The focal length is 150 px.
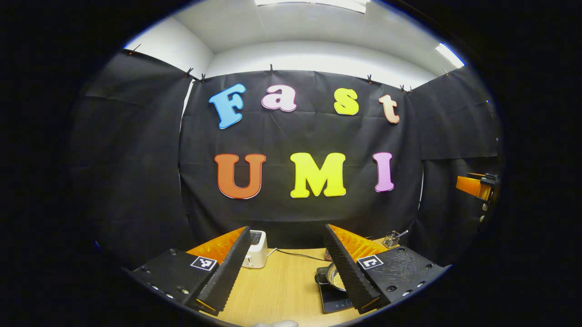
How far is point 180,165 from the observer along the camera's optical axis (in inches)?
28.99

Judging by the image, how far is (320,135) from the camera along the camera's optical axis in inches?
33.12

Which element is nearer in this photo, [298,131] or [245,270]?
[245,270]

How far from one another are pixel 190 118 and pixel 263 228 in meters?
0.932

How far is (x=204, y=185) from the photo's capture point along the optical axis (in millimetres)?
761

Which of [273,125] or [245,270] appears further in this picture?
[273,125]

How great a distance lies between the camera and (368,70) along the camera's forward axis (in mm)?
950

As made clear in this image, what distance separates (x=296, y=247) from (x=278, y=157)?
626 millimetres

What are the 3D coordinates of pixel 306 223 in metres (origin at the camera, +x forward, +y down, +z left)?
(0.782, 0.378, -0.096)

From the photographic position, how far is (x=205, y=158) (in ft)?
2.542

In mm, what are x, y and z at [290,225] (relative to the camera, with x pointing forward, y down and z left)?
(777, 387, -3)

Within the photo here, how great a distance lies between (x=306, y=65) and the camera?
937 millimetres

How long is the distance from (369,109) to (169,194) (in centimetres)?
144.1

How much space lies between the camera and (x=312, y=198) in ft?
2.622

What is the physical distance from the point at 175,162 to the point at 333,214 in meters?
1.006

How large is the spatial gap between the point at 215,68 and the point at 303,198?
4.720 feet

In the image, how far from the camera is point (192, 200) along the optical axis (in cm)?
74.2

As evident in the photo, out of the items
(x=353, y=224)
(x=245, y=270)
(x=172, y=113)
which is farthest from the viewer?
(x=353, y=224)

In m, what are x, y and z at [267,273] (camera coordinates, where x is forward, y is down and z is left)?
(0.479, 0.542, 0.101)

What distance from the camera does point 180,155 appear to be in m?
0.741

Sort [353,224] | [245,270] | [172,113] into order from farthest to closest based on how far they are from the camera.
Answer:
[353,224], [172,113], [245,270]

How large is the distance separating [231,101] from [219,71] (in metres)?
0.503

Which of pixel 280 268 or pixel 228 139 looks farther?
pixel 228 139
